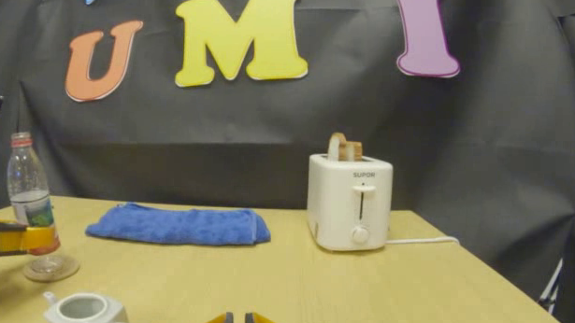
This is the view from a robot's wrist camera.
Of the two, the spot at pixel <475, 273> and the blue cloth at <178, 226>, the one nearest the camera is the spot at pixel <475, 273>.
The coaster at <59, 273> appears at a camera distance of 0.303 metres.
The wooden table at <391, 309> lies at roughly 0.291 metres from the camera.
The photo places the spot at pixel <140, 317> at a depth of 0.250 metres.
Comparing the spot at pixel <256, 109> with the white toaster at <350, 202>, the object at greater depth is the spot at pixel <256, 109>.
Of the spot at pixel <32, 91> and the spot at pixel <429, 221>, the camera is closer to the spot at pixel <429, 221>.
